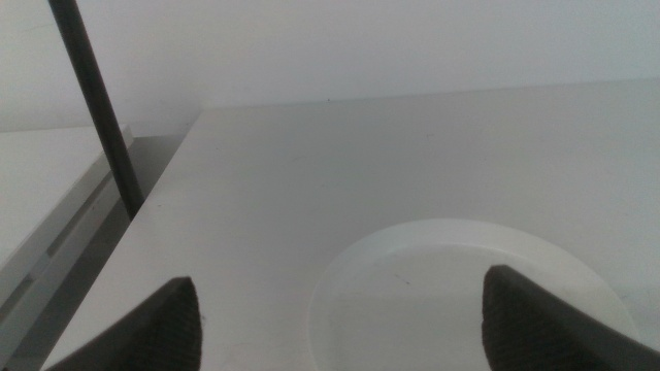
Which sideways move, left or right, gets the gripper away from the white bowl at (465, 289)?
left
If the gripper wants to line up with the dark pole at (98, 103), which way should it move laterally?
left
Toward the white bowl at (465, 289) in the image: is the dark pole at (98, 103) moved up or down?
down
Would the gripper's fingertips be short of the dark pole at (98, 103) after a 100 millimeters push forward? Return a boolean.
true
